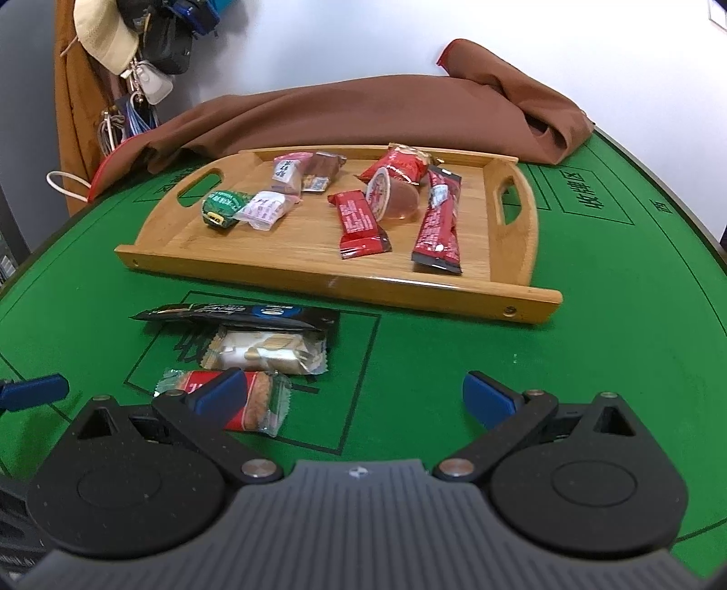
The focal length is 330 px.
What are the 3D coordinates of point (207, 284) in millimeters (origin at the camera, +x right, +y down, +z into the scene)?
(-123, -4, 258)

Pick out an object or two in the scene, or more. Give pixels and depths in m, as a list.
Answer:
- crumpled brown cloth (386,114): 0.460 m
- black packet (236,313): 0.201 m
- wooden tray (318,272): 0.212 m
- white wafer pack (264,354): 0.183 m

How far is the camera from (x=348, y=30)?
753mm

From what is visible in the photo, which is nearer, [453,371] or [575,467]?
[575,467]

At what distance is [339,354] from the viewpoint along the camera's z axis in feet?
0.646

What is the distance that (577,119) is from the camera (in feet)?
1.343

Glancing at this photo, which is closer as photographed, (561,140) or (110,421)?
(110,421)

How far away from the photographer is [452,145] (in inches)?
16.32

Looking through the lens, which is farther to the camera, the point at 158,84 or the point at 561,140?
the point at 158,84

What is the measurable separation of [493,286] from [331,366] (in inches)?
4.14

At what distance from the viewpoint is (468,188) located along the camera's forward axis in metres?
0.326

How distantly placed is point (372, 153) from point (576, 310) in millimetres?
298

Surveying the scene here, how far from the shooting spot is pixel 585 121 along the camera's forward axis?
1.440 feet

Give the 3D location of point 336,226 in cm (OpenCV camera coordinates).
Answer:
(-1.9, -5.4, 28.6)

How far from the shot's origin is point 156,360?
203 mm

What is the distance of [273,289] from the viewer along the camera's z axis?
0.793 feet

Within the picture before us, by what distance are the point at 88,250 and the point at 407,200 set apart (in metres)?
0.406

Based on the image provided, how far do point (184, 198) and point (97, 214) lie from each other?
0.203m
